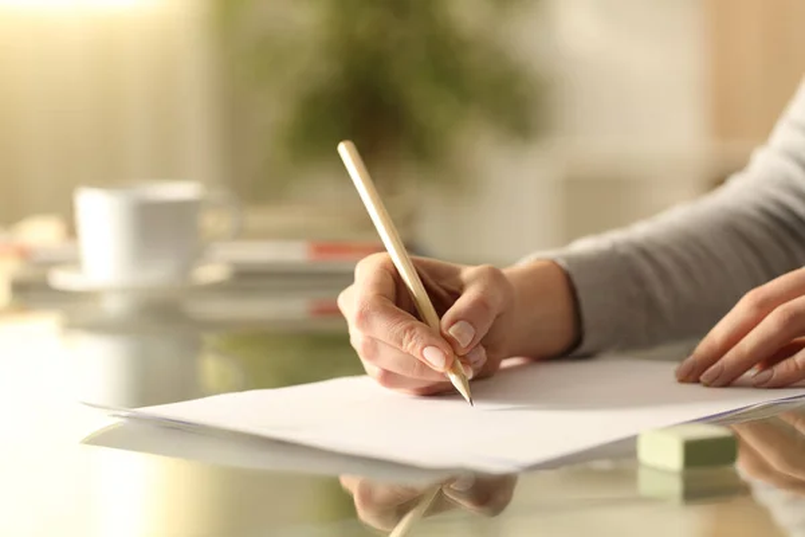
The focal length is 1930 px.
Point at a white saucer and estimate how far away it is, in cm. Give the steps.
Position in the image: (140, 287)
Endpoints: (48, 283), (231, 275)
Size in the image = √((231 − 48)² + (283 − 275)²) = 183 px
Real size ≈ 13.5 cm
Depth = focal length × real size ÷ size in the image = 1930 × 13.5 ÷ 183 = 142.4 cm
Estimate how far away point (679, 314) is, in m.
1.181
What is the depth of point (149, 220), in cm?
141.1
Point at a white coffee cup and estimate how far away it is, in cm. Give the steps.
Position in the image: (145, 230)
Endpoints: (78, 242), (239, 214)
Size in the image = √((239 − 78)² + (242 − 214)²) = 163 px
Real size ≈ 12.0 cm
Depth = focal length × real size ÷ size in the image = 1930 × 12.0 ÷ 163 = 142.1 cm
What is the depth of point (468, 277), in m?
1.087
